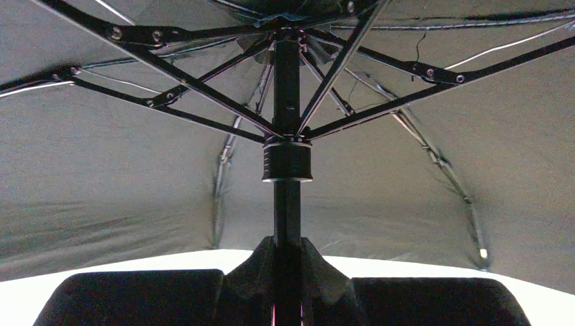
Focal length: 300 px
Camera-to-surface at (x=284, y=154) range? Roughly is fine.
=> about 12 centimetres
